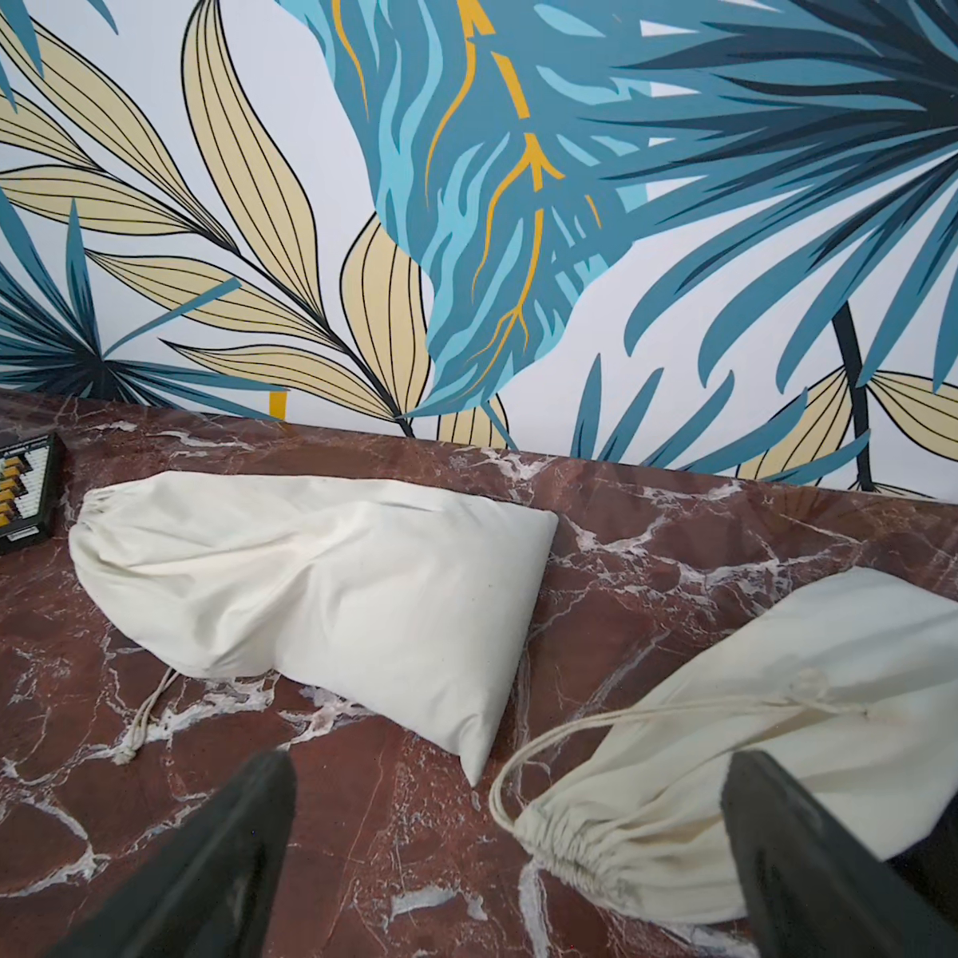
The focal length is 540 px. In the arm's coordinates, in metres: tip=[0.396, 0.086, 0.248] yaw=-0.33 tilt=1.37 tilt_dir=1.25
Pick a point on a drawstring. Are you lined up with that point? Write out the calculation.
Drawstring: at (133, 743)
Where the gripper would land, going straight down: below the picture
Error right in the picture ~ -0.247 m
Error up in the picture ~ 0.124 m
Picture right, in the arm's axes = (cos(yaw), sin(yaw)) = (cos(-0.33), sin(-0.33)) = (0.946, -0.324)
Picture up, in the arm's axes = (-sin(yaw), cos(yaw)) = (0.324, 0.946)
Move = error right * picture right + error up * picture up = -0.247 * (0.946, -0.324) + 0.124 * (0.324, 0.946) = (-0.193, 0.197) m
New position = tip + move = (0.396, 0.086) + (-0.193, 0.197) = (0.203, 0.283) m
Distance to move = sqrt((-0.193)**2 + 0.197**2) = 0.276 m
Lined up (within 0.02 m)? 0.276 >= 0.02, so no
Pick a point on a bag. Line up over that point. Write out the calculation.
Bag: at (368, 587)
Where the gripper would land, going straight down: below the picture
Error right in the picture ~ -0.087 m
Error up in the picture ~ 0.161 m
Picture right, in the arm's axes = (cos(yaw), sin(yaw)) = (cos(-0.33), sin(-0.33)) = (0.946, -0.324)
Picture up, in the arm's axes = (-sin(yaw), cos(yaw)) = (0.324, 0.946)
Move = error right * picture right + error up * picture up = -0.087 * (0.946, -0.324) + 0.161 * (0.324, 0.946) = (-0.030, 0.180) m
New position = tip + move = (0.396, 0.086) + (-0.030, 0.180) = (0.366, 0.266) m
Distance to move = sqrt((-0.030)**2 + 0.180**2) = 0.182 m
Lined up before the move (within 0.02 m)? 0.182 >= 0.02, so no
